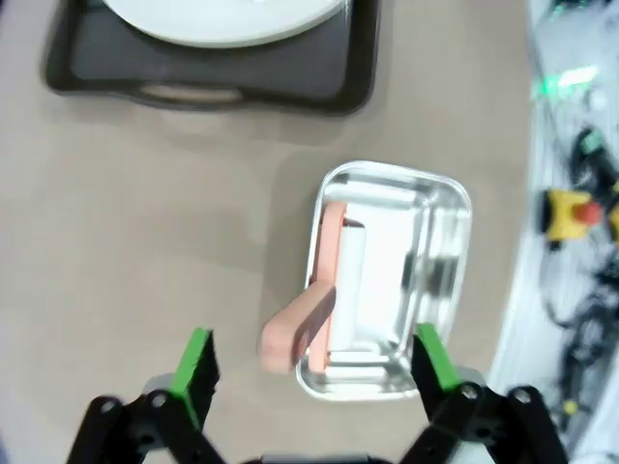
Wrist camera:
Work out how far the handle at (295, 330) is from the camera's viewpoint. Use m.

Its depth is about 0.148m.

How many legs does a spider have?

Eight legs.

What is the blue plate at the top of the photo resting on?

The plate is white; it's on a black tray.

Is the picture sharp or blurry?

Somewhat blurry, though brightly lit.

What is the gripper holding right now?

Nothing; its fingers are open.

